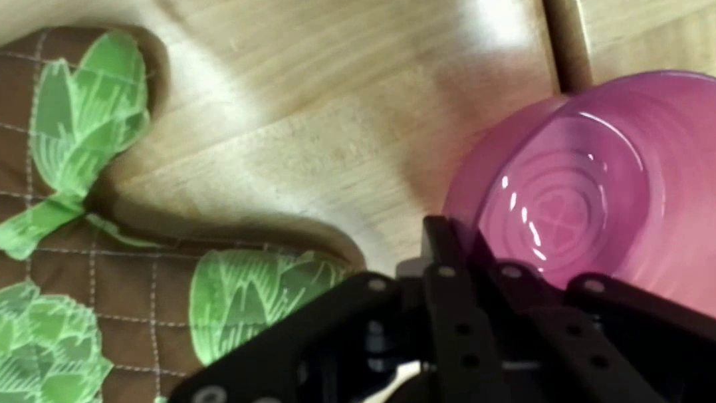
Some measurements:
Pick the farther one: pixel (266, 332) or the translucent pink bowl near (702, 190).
The translucent pink bowl near (702, 190).
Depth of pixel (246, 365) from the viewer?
9.2 cm.
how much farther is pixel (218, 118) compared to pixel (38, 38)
3.0 cm.
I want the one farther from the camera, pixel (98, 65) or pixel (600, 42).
Pixel (600, 42).
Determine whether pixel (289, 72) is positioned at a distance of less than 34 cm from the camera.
Yep.
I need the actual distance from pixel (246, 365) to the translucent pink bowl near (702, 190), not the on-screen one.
16.7 cm.
